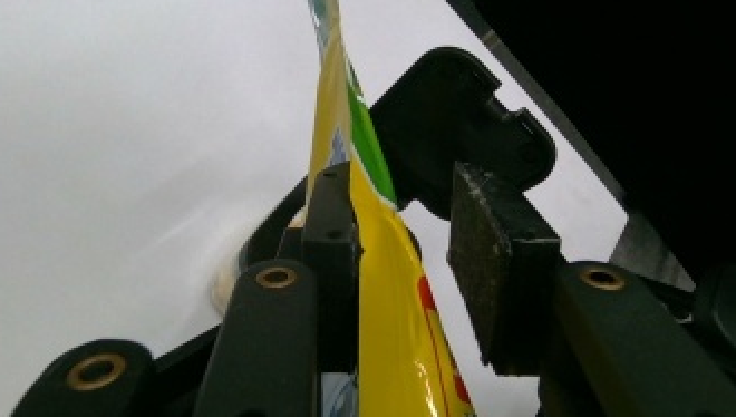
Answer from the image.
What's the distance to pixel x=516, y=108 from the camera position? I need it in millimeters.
Pixel x=516, y=108 sits about 440 millimeters away.

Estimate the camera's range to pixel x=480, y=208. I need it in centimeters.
About 9.2 centimeters.

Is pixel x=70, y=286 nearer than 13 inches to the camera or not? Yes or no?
Yes

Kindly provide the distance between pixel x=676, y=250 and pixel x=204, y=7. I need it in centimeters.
It comes to 137.8 centimeters.

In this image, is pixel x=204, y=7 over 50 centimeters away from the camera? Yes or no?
No

